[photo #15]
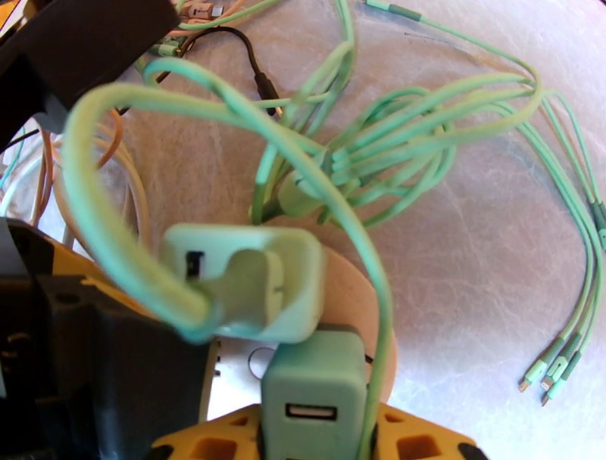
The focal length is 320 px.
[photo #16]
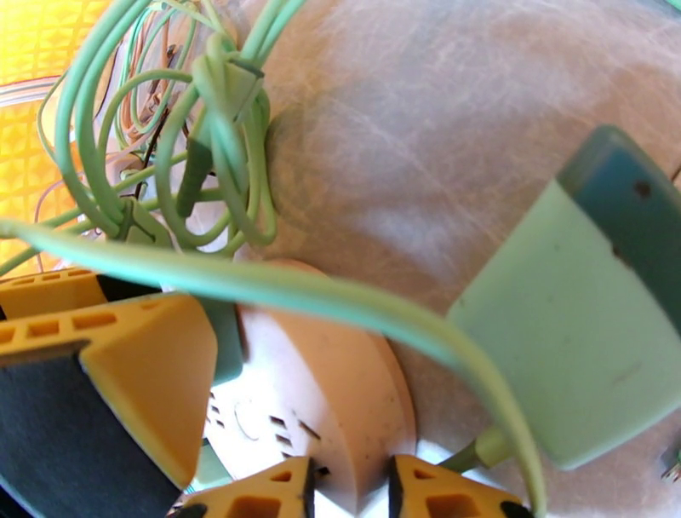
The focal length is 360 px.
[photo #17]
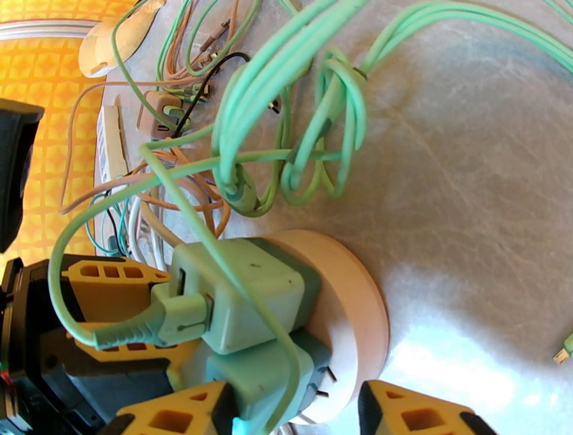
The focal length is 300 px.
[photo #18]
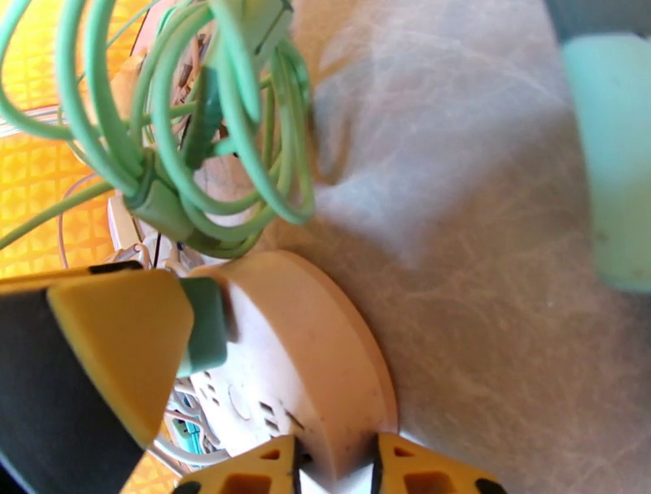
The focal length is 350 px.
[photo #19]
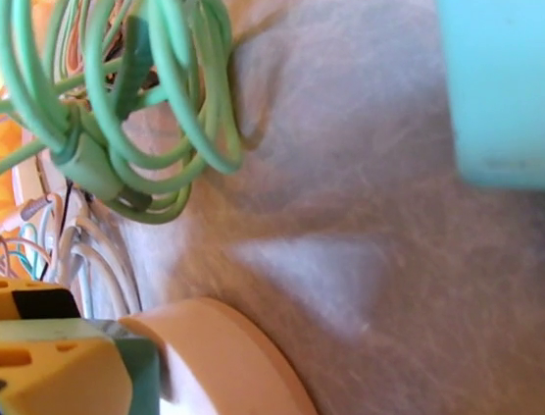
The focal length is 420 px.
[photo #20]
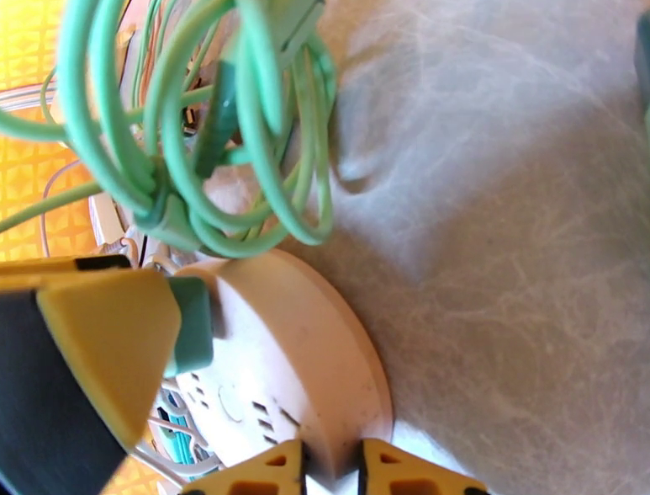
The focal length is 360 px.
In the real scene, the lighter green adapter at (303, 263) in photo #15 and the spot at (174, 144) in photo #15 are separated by 4.6in, point to point.
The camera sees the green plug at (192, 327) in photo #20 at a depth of 3.6in.
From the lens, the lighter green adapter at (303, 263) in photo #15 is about 2.8in away.
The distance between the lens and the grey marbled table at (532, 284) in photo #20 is 2.3in.
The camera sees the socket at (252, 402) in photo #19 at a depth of 3.6in.
